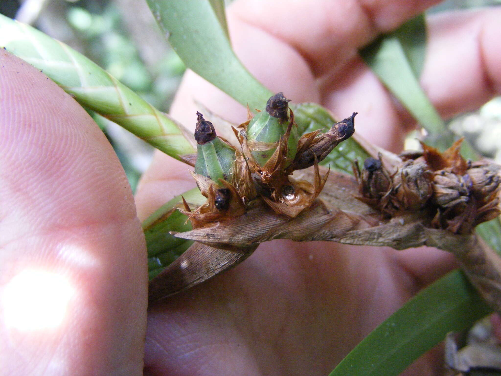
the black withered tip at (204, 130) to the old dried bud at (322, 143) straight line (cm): 2
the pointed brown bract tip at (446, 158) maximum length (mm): 11
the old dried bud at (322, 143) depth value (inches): 3
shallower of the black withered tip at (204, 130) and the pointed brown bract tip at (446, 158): black withered tip
